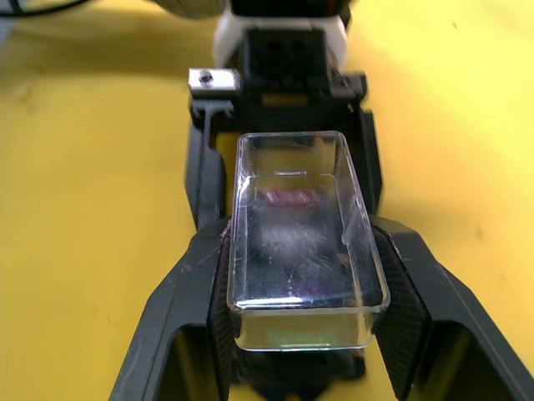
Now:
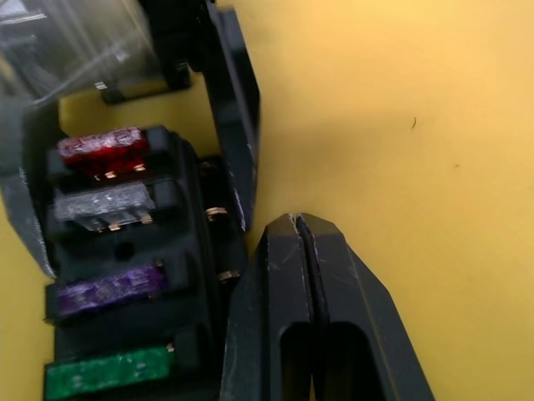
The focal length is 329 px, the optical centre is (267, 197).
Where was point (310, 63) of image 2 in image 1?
[401, 147]
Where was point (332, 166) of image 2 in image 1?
hidden
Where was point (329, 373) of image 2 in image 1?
on the gripper
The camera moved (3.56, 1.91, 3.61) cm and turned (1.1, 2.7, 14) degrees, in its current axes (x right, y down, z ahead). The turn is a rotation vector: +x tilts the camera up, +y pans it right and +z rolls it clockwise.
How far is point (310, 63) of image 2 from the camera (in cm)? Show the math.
Same point in image 1: (401, 147)
Lens distortion: small
Without the rotation = (401, 147) rotated by (-1.1, -2.7, -14) degrees = (368, 126)
Parallax in y = 126 - 63 = 63 px
Pixels from centre = 126 - 197 = -71 px
Depth = (focal length * move down - pixels from centre * move ahead) / parallax = (329 * 1.91 - (-71) * 3.61) / 63 = (628.39 - (-256.31)) / 63 = 884.7 / 63 = 14.0 cm
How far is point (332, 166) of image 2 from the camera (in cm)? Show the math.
Same point in image 1: hidden, so can't triangulate
Depth by eye ≈ 10.9 cm
